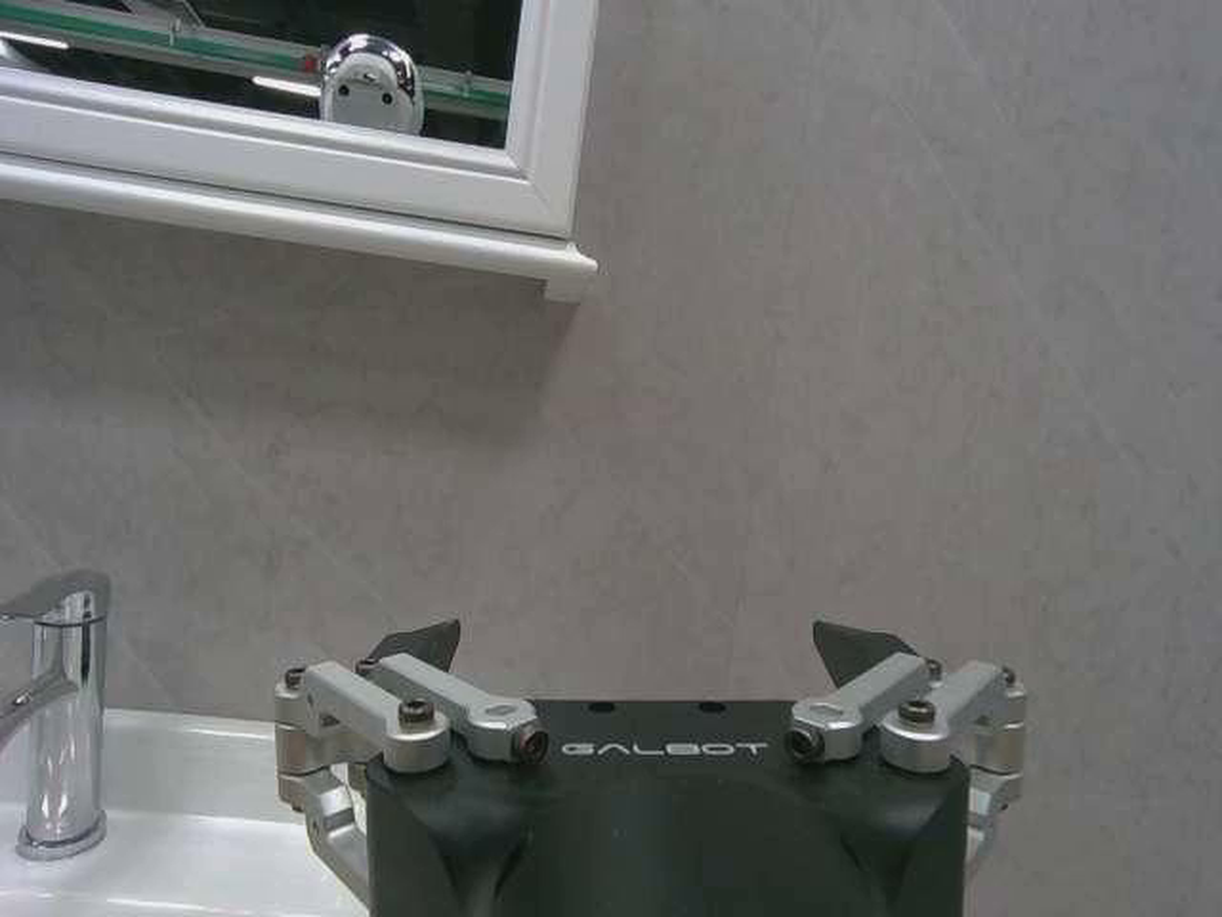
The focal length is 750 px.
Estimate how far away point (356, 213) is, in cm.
45.2
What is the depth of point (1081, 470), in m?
0.604
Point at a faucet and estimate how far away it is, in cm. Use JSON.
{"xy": [65, 610], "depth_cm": 46.9}
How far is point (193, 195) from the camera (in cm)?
43.6
